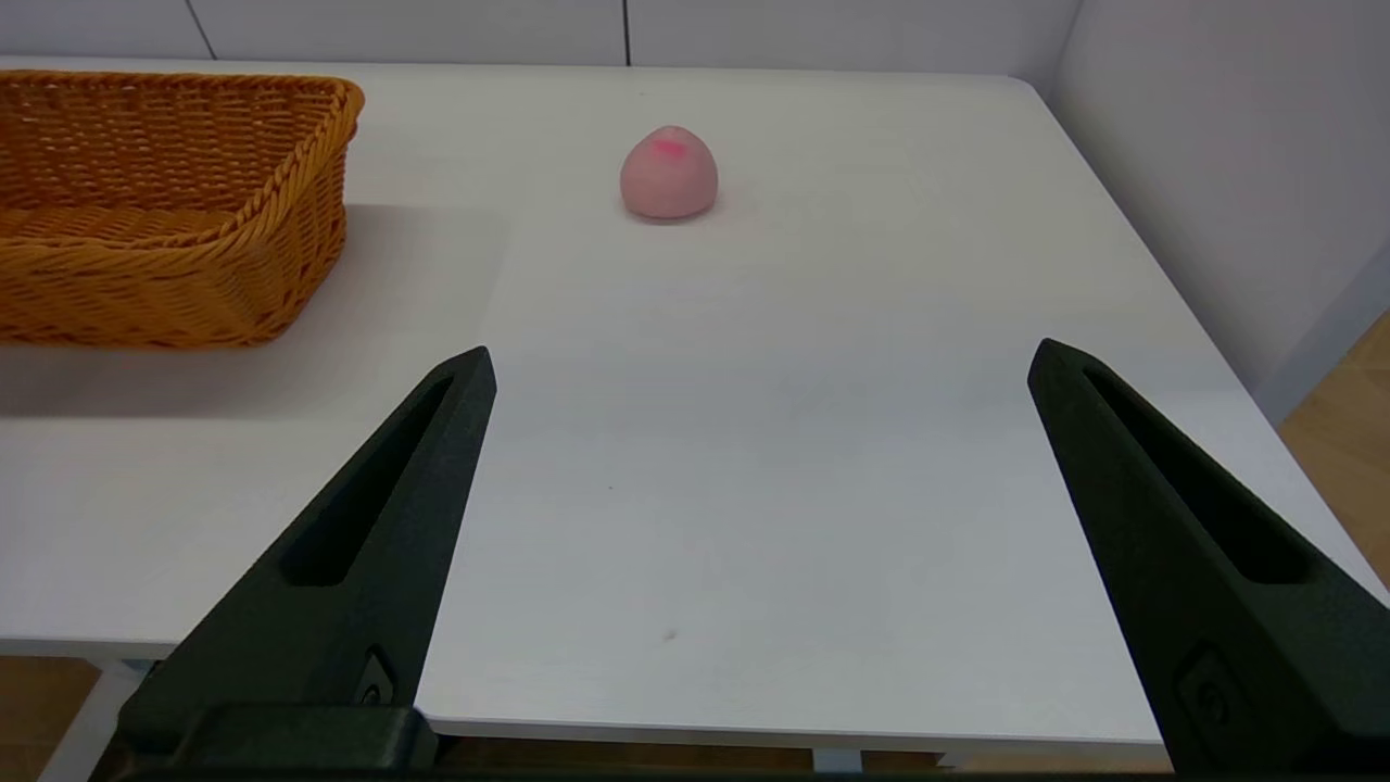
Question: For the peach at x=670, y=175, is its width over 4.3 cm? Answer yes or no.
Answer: yes

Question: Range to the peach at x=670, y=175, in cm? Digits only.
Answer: 44.9

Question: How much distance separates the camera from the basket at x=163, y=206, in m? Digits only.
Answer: 0.473

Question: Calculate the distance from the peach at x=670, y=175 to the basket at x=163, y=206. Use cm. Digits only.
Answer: 34.7

